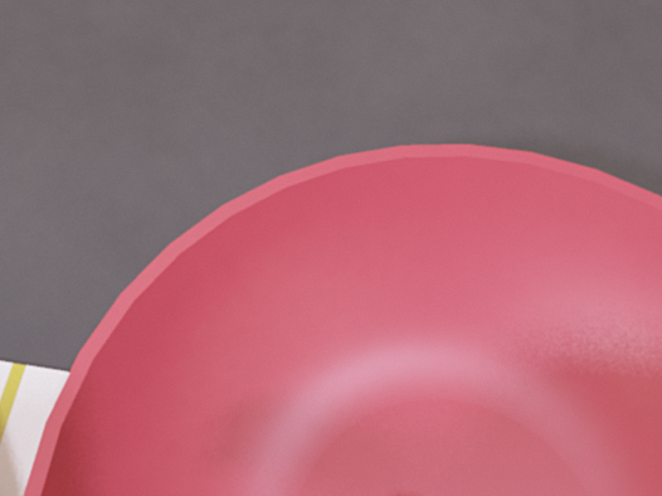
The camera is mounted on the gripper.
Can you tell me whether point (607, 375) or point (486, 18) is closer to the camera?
point (607, 375)
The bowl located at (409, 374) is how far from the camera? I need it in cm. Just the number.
18.2
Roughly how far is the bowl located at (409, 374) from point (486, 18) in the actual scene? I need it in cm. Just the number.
11.9
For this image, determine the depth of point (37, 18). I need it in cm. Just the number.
23.4
